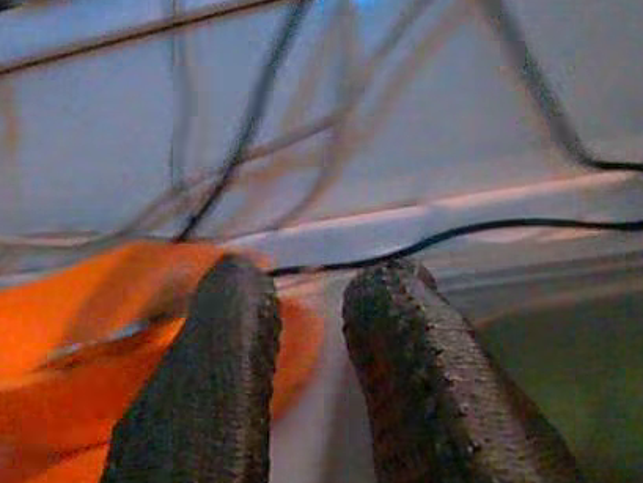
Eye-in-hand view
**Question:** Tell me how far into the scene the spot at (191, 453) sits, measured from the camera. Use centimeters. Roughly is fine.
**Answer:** 6cm.

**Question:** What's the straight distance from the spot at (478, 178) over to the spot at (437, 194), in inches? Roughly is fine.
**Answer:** 1in.

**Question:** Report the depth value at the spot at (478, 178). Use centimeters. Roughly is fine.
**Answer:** 45cm.

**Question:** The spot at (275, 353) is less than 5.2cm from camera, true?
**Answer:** No.

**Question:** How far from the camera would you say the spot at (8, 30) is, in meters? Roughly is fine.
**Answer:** 0.43m.

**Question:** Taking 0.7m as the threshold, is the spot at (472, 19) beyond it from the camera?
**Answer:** No.

